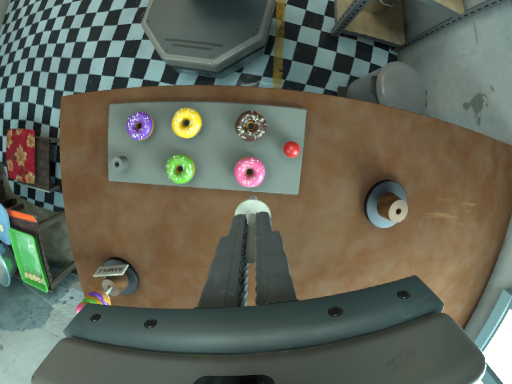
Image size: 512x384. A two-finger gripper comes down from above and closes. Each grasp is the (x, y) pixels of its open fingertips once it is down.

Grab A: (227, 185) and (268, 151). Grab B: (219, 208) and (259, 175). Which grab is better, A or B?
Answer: A

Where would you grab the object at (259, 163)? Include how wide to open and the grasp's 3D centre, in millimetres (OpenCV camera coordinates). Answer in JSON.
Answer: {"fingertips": [[228, 167], [271, 174]], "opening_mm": 68, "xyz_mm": [-10, -33, 379]}

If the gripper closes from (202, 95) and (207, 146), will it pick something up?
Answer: No

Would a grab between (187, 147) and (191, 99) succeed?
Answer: Yes

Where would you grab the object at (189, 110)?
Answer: [[184, 144], [192, 102]]

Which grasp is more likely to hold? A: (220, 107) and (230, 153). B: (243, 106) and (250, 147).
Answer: B

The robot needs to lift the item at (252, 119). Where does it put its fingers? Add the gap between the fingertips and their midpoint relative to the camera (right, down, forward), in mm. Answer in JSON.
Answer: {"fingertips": [[231, 135], [271, 117]], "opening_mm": 68, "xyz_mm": [-7, -100, 363]}

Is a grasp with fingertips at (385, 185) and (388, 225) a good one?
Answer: Yes

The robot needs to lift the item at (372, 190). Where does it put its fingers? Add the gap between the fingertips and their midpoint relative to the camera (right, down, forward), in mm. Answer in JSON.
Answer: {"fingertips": [[385, 228], [406, 189]], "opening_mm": 81, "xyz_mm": [252, 31, 388]}

